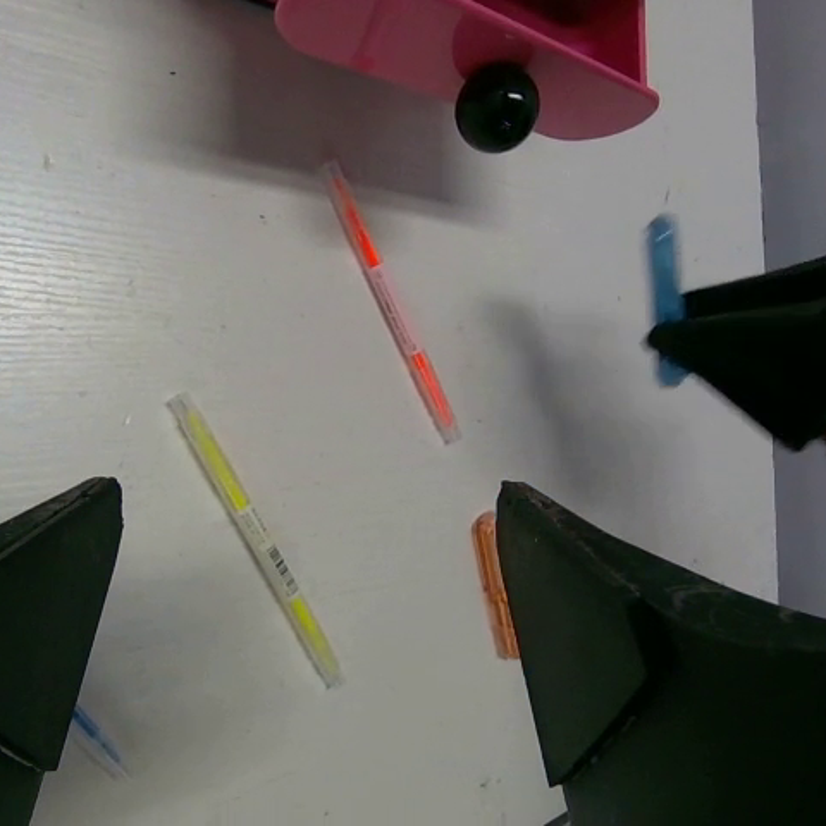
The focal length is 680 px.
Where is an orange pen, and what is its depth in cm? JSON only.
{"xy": [391, 303], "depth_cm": 33.2}
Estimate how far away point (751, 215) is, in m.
0.58
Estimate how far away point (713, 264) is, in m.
0.54
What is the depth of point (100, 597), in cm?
13.9
